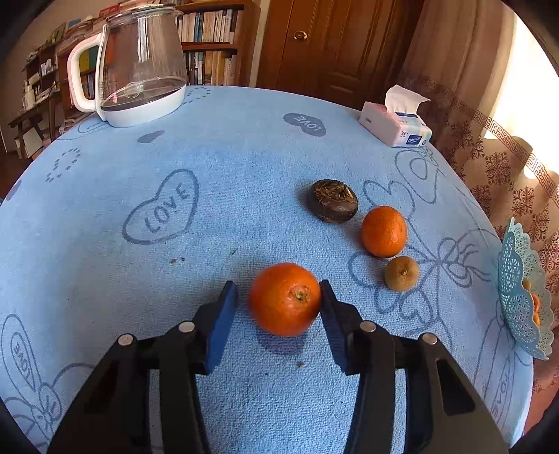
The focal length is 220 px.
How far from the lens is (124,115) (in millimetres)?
212

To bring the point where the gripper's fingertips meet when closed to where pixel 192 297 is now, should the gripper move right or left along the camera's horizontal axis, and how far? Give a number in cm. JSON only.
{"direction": "left", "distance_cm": 5.0}

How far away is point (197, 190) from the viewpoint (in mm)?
169

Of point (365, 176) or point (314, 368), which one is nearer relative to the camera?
point (314, 368)

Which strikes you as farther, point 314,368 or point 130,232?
point 130,232

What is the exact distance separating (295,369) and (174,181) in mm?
171

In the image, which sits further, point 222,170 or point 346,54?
point 346,54

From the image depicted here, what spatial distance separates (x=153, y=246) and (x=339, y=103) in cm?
133.6

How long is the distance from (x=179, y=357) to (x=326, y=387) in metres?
0.084

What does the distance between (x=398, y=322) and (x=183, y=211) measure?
0.179 meters

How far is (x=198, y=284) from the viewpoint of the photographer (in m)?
0.123

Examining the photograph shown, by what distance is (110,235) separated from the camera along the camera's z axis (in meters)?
0.127

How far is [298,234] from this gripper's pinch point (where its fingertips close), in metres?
0.045

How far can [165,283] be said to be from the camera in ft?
0.386

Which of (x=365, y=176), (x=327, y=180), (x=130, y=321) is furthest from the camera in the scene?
(x=365, y=176)

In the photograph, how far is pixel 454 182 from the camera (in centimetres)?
28.1

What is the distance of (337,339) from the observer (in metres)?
0.078

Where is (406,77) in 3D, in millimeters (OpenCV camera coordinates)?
(642, -762, 714)

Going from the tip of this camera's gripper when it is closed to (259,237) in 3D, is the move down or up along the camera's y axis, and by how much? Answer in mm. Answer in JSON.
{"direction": "up", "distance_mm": 30}

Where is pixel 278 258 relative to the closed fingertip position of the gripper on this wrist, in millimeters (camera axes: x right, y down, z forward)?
(1, -16, 13)

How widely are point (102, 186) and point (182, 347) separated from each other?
182 mm

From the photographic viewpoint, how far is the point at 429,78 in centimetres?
57.8

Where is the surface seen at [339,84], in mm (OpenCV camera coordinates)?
(373, -865, 1019)

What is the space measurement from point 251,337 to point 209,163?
15.7 cm

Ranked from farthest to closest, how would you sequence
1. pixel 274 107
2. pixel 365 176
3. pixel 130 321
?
pixel 274 107 > pixel 365 176 > pixel 130 321

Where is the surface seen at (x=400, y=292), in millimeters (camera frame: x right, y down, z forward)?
(95, 47, 140)

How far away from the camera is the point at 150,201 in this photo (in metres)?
0.153
